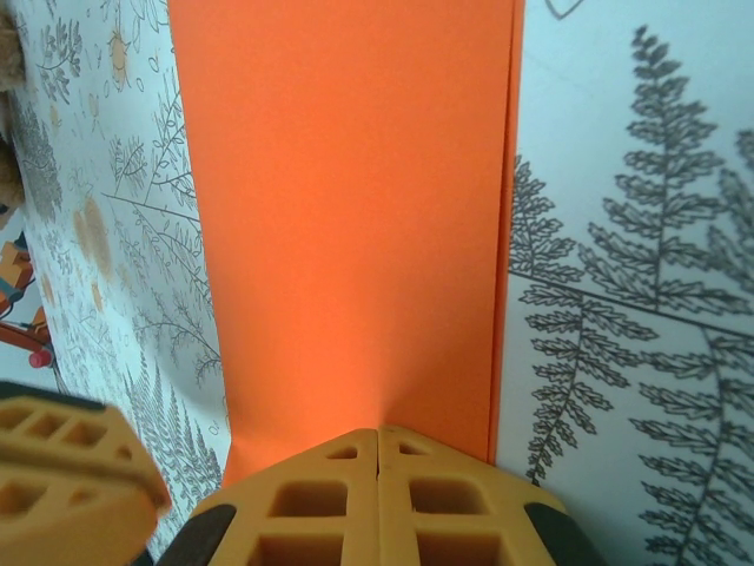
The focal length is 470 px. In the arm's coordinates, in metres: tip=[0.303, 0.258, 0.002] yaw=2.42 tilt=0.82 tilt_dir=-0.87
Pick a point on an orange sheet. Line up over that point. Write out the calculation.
Orange sheet: pixel (346, 123)
Going straight down, the gripper lands at: (387, 447)
Gap right in the picture ≈ -0.010 m
Gap up in the picture ≈ 0.063 m
Picture right, in the arm's axes = (cos(yaw), sin(yaw)) = (cos(2.42), sin(2.42)) = (-0.751, 0.661)
Picture up, in the arm's axes = (-sin(yaw), cos(yaw)) = (-0.661, -0.751)
Move = gap right × picture right + gap up × picture up = -0.010 × (-0.751, 0.661) + 0.063 × (-0.661, -0.751) = (-0.034, -0.054) m
New position = tip + move = (0.303, 0.258) + (-0.034, -0.054) = (0.269, 0.204) m
Length of the move = √((-0.034)² + (-0.054)²) = 0.064 m
Lined up before moving (within 0.02 m)? 0.064 ≥ 0.02, so no
